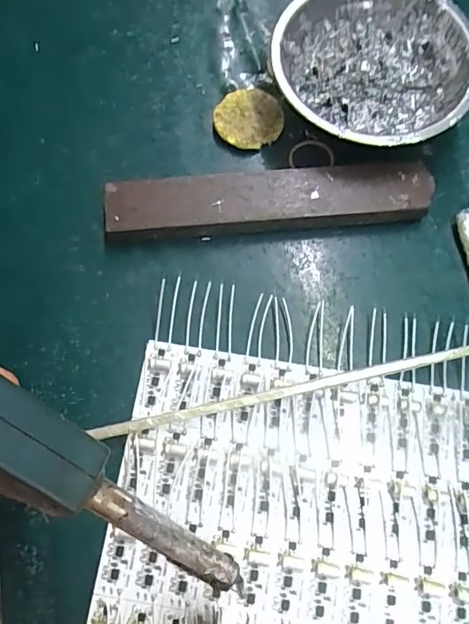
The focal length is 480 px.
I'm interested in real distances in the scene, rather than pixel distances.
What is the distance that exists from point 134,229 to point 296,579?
21.8 cm

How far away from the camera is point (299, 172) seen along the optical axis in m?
0.301

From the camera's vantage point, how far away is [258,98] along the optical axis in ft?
1.090

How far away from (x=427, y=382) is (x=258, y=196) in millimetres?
148

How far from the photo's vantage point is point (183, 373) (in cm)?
27.3

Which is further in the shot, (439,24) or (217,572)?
(439,24)

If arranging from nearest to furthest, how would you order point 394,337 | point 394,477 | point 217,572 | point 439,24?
point 217,572 → point 394,477 → point 394,337 → point 439,24

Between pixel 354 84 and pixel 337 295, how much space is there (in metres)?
0.148

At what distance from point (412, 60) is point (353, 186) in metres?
0.104

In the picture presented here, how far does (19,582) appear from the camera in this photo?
0.785ft

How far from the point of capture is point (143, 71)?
34.9 centimetres

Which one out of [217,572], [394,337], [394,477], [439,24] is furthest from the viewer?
[439,24]

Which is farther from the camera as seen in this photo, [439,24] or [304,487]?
[439,24]

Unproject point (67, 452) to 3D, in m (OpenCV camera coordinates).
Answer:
(-0.059, 0.049, 0.163)

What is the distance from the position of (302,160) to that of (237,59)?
0.089m

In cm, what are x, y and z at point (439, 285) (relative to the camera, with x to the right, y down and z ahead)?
(12.5, -1.5, 29.5)

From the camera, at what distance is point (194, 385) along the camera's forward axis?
0.891 feet

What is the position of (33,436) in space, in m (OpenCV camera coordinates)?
(-0.068, 0.042, 0.156)

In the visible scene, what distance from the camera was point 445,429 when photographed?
267 mm

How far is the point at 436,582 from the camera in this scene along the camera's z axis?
9.42 inches

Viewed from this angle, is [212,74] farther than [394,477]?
Yes

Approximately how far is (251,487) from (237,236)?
0.152 meters

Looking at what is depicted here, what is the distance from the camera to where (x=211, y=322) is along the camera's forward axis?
10.98 inches
